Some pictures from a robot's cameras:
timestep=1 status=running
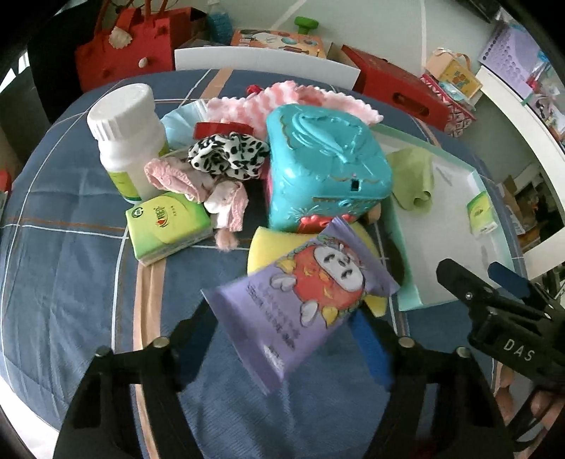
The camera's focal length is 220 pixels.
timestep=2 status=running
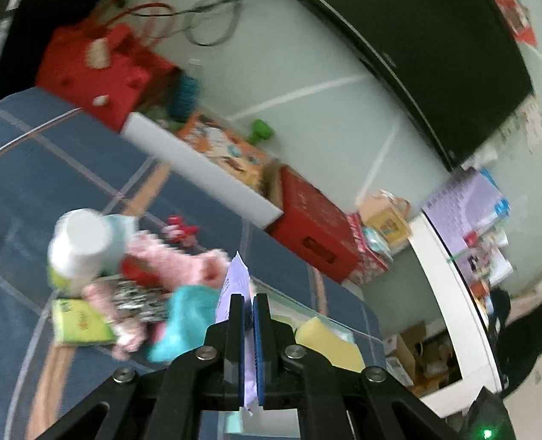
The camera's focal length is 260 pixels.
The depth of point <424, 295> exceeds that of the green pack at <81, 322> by 1.219 m.
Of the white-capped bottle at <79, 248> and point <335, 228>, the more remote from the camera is point <335, 228>.
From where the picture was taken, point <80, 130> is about 0.358 m away.
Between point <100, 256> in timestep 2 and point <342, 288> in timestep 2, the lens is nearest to point <100, 256> in timestep 2.
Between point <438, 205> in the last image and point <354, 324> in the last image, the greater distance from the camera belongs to point <438, 205> in the last image.
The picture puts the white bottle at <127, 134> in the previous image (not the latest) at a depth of 0.102 m.
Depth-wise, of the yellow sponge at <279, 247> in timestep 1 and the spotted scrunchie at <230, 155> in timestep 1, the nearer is the spotted scrunchie.
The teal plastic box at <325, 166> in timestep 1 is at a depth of 0.110 m.
